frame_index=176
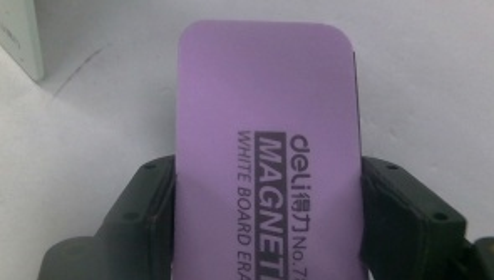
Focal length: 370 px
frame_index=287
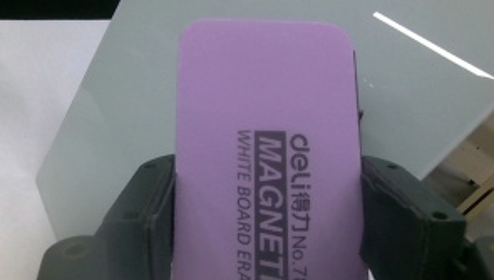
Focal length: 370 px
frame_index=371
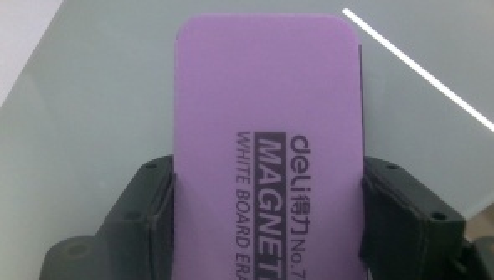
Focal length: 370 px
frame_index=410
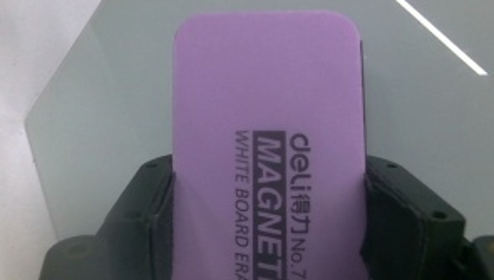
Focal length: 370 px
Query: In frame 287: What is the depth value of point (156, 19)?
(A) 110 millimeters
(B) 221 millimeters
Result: B
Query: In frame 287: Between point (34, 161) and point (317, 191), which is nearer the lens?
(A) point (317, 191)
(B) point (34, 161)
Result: A
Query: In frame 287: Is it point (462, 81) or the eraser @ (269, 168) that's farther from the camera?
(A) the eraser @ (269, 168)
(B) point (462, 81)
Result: B
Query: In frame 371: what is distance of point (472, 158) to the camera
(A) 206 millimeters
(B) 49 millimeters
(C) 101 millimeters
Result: C
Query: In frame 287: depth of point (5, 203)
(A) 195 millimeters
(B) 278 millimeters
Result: B
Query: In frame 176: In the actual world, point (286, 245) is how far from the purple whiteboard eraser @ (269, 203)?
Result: 10 millimeters.
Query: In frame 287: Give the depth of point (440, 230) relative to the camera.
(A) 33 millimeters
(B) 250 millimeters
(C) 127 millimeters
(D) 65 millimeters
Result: D
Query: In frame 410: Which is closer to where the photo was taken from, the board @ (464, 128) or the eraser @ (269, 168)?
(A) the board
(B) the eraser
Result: B
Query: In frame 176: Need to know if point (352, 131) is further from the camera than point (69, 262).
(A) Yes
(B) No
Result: A
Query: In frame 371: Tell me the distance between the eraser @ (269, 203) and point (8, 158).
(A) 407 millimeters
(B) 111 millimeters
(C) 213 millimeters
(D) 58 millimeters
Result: C
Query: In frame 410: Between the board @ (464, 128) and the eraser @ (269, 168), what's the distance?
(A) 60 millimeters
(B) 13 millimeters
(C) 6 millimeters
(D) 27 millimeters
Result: A
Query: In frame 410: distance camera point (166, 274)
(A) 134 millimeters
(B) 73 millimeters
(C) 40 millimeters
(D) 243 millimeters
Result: B
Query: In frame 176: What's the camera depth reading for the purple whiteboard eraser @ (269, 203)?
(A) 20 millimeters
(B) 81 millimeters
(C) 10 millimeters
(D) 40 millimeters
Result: B
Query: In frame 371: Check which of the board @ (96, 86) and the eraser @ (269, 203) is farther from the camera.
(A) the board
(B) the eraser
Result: A
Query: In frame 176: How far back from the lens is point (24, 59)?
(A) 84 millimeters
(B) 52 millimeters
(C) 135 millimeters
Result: C
